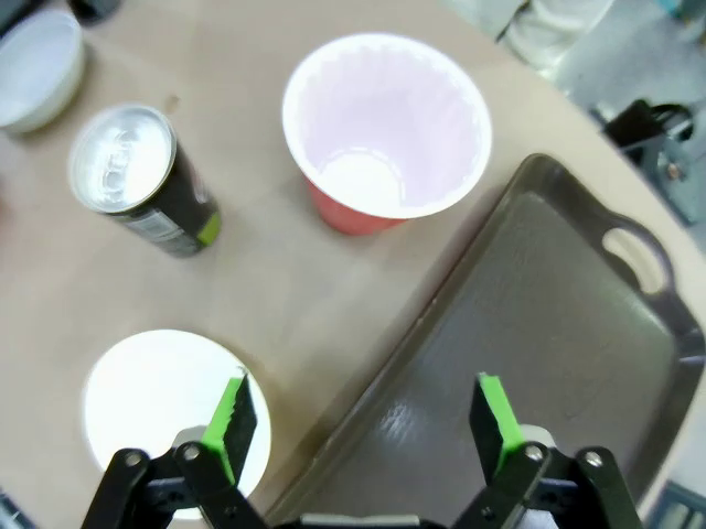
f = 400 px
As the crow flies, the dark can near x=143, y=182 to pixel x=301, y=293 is 13.5 centimetres.
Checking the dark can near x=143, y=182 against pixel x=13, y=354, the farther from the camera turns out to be pixel x=13, y=354.
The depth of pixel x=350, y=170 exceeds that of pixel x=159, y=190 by 12.1 centimetres.
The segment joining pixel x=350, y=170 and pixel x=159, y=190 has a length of 14.8 centimetres.
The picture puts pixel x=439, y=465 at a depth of 25.2 centimetres.
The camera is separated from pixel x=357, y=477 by 24.5 centimetres.
